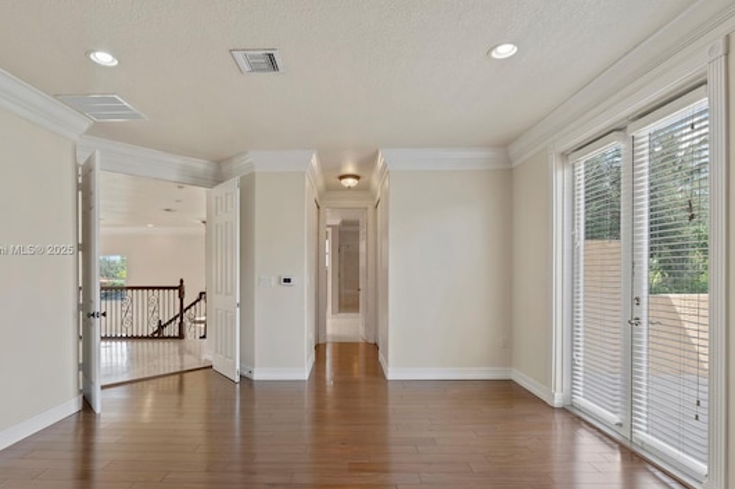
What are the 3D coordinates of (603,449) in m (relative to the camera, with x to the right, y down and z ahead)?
(1.75, 1.53, 3.21)

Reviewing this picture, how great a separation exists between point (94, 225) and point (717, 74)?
188 inches

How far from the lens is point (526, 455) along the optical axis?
309cm

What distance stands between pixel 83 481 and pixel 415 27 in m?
3.46

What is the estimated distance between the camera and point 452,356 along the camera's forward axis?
5.12 meters

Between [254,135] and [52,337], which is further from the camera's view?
[254,135]

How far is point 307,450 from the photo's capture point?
3033mm

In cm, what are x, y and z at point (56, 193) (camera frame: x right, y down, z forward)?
(-282, -46, 359)

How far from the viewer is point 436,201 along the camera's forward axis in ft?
16.9

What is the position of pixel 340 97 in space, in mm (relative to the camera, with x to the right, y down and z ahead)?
(-229, -1198, 3409)

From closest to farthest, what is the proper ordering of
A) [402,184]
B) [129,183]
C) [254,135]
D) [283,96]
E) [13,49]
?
[13,49] → [283,96] → [254,135] → [402,184] → [129,183]

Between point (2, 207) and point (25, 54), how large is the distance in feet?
3.83

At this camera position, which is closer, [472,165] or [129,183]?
[472,165]

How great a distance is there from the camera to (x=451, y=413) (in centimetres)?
391

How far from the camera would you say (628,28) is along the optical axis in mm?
2549

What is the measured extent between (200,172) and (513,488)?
16.1 feet

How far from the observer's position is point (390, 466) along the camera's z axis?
2.84m

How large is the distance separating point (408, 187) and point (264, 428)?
10.3 ft

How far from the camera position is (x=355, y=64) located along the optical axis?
285 cm

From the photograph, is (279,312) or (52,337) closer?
(52,337)

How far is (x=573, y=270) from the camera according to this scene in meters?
4.12

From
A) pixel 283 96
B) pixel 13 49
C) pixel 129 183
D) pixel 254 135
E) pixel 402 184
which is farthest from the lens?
pixel 129 183

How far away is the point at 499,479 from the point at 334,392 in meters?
2.16
